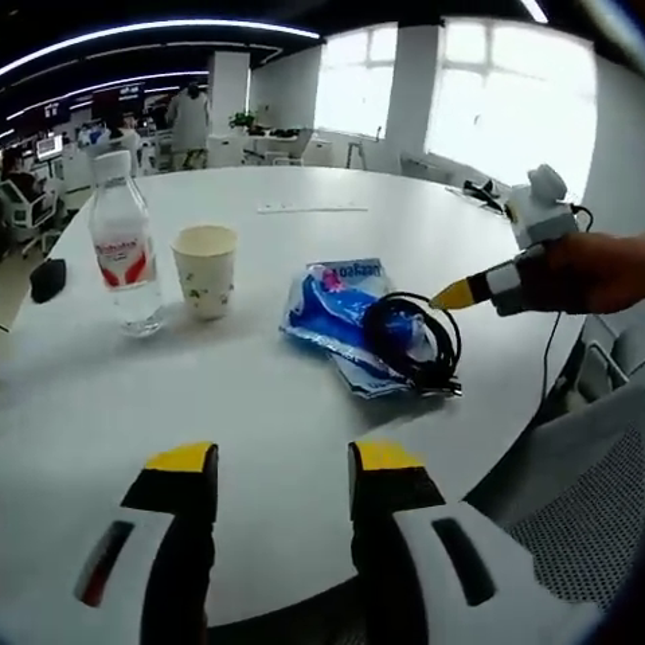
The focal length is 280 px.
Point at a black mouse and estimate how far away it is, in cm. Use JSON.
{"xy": [50, 276], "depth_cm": 29.6}
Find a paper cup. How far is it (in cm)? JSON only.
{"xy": [211, 274], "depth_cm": 25.1}
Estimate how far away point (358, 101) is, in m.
3.076
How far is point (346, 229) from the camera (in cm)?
53.0
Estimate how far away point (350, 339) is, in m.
0.260
